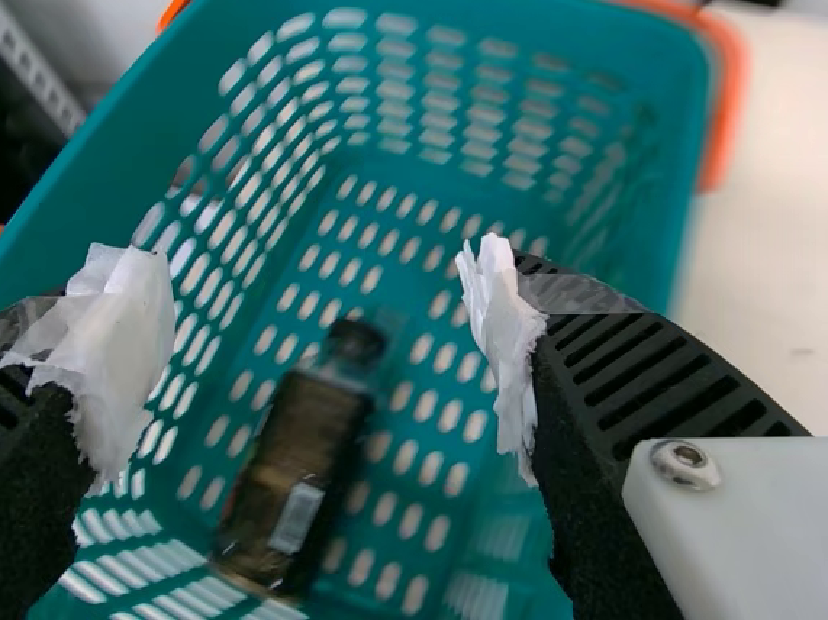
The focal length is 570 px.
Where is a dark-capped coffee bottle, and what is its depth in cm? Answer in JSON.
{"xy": [300, 461], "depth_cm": 31.7}
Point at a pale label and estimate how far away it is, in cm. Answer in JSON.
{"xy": [297, 516], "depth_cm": 30.6}
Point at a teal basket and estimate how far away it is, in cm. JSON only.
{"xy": [480, 6], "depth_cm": 30.4}
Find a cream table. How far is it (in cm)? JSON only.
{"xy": [789, 244], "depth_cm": 25.2}
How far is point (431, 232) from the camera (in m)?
0.453
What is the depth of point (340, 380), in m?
0.339
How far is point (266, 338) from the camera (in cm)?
42.6
